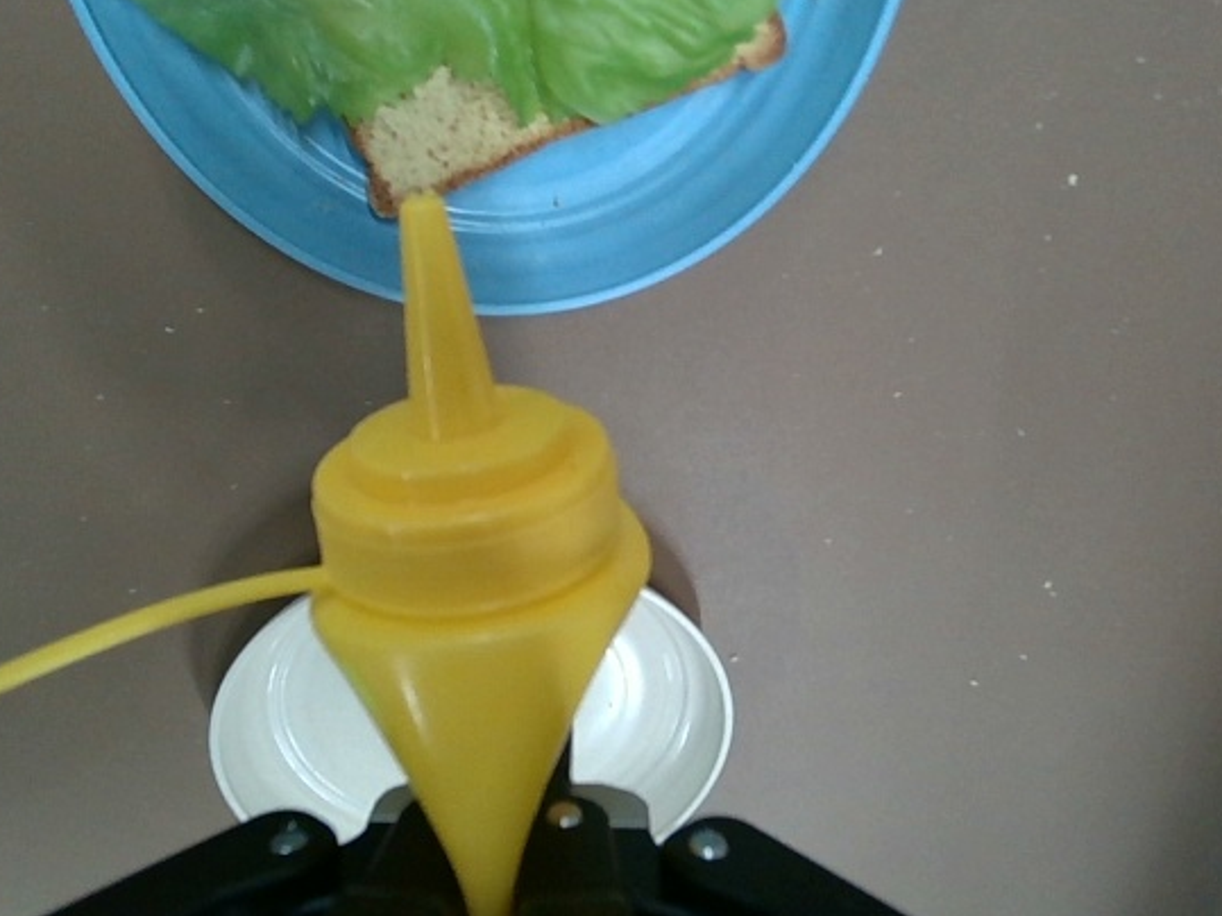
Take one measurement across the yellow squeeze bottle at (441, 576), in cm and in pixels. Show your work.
Physical span ~ 4.2 cm
Endpoints: (321, 537), (614, 633)
Span in pixels = sqrt((614 - 321)**2 + (633 - 537)**2) = 308 px
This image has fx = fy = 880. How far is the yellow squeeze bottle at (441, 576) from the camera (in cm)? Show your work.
Distance from the camera = focal length * physical span / span in pixels = 880 * 4.2 / 308 = 12.0 cm
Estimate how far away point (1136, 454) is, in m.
0.334
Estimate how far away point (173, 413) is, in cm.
28.4
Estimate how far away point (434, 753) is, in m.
0.112
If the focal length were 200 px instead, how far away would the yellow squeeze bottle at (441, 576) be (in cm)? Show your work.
Distance from the camera = focal length * physical span / span in pixels = 200 * 4.2 / 308 = 2.7 cm
